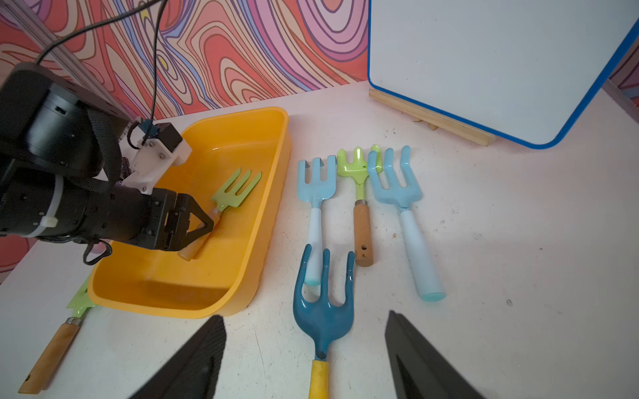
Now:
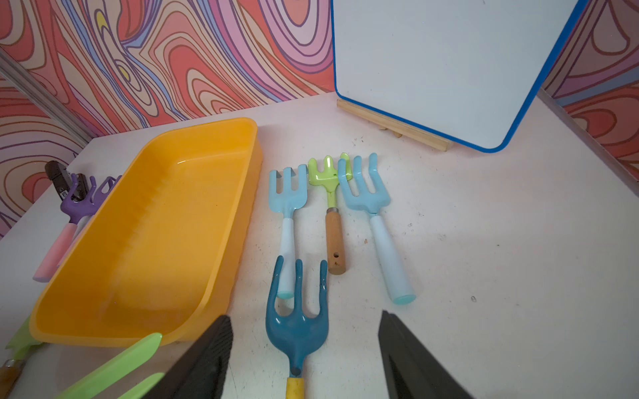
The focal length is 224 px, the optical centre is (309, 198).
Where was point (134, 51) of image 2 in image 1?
[173, 41]
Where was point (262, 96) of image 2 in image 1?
[291, 85]
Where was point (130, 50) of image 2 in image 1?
[169, 40]
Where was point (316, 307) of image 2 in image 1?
[342, 296]
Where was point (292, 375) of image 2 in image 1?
[317, 358]
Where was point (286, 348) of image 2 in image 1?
[312, 333]
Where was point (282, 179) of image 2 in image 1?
[310, 169]
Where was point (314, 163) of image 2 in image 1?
[344, 154]
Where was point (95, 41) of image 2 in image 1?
[138, 32]
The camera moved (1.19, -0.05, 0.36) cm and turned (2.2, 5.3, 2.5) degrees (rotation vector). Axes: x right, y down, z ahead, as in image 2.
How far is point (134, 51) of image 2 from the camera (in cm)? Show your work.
Match in image 1: (173, 41)
Lens distortion: small, but non-square pixels can throw off triangulation
Depth ≈ 54.7 cm
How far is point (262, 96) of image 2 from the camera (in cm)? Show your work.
Match in image 1: (291, 85)
Lens distortion: small, but non-square pixels can throw off triangulation
Depth ≈ 60.3 cm
